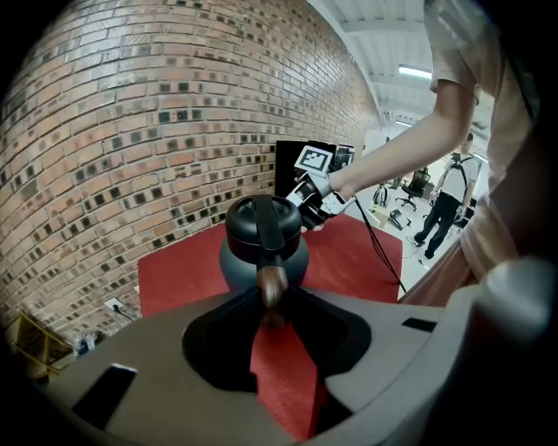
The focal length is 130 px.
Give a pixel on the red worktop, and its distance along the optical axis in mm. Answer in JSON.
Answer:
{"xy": [349, 252], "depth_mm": 389}

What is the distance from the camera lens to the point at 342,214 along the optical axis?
1.975ft

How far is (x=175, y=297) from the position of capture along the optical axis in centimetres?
23.7

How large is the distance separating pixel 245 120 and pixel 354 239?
2.531 ft

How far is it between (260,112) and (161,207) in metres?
0.721

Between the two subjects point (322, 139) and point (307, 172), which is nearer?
point (307, 172)

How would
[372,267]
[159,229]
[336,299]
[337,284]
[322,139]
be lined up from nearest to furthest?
[336,299] < [337,284] < [372,267] < [159,229] < [322,139]

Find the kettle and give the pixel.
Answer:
(244,262)

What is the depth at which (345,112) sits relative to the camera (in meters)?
1.354

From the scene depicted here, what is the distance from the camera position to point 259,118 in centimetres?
64.8

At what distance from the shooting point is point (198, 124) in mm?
458

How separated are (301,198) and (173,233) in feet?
2.182

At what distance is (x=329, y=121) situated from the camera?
45.51 inches

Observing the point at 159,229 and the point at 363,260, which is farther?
the point at 159,229

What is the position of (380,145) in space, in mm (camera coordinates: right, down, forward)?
(1218, -844, 1154)

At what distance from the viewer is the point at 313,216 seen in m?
0.290

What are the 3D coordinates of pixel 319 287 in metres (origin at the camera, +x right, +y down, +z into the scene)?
(0.108, 0.168, 0.286)

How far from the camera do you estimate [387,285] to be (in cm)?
27.4

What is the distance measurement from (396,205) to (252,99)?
4.076 m
